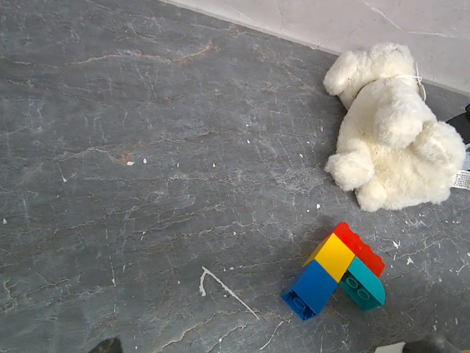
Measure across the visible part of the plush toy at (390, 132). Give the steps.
Physical size: about 21.0 cm
Edge pixels: (376, 45), (403, 207)
Apparent size = sqrt((403 - 376)^2 + (207 - 45)^2) = 164 px
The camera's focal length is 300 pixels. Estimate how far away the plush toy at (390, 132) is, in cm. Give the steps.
Depth = focal length * physical size / apparent size = 300 * 21.0 / 164 = 38.4 cm
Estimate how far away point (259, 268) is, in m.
0.311
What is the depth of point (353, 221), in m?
0.381
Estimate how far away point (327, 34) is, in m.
0.550
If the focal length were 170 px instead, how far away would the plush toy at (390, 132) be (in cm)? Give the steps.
Depth = focal length * physical size / apparent size = 170 * 21.0 / 164 = 21.8 cm
